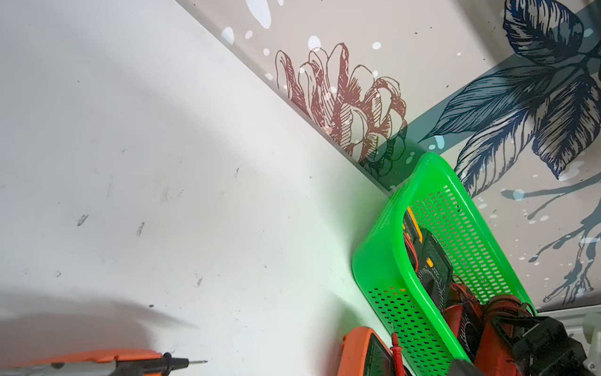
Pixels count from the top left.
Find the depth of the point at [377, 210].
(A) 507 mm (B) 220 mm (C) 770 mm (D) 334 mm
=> (A) 507 mm
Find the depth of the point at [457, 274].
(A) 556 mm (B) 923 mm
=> (A) 556 mm
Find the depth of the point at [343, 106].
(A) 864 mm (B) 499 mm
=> (B) 499 mm
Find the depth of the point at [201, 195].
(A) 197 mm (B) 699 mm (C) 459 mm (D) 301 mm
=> (D) 301 mm
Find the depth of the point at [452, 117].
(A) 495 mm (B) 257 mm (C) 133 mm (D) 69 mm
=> (A) 495 mm
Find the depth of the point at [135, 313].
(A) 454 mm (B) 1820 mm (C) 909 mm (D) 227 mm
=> (D) 227 mm
